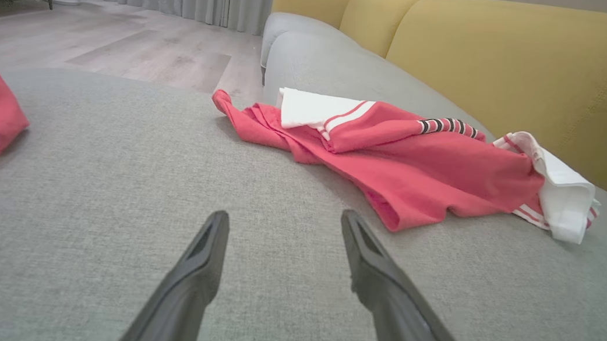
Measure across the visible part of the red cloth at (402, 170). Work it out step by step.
Real size ≈ 28.2 cm
Edges: (234, 126), (524, 202)
Apparent size = √((524 - 234)² + (202 - 126)²) = 300 px
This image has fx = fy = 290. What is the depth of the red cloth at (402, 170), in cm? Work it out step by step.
Distance from the camera = focal length · real size / apparent size = 290 · 28.2 / 300 = 27.3 cm
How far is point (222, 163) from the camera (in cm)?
23.9
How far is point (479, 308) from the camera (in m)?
0.180
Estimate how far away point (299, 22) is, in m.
1.790
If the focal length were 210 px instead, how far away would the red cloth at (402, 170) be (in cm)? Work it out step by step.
Distance from the camera = focal length · real size / apparent size = 210 · 28.2 / 300 = 19.7 cm
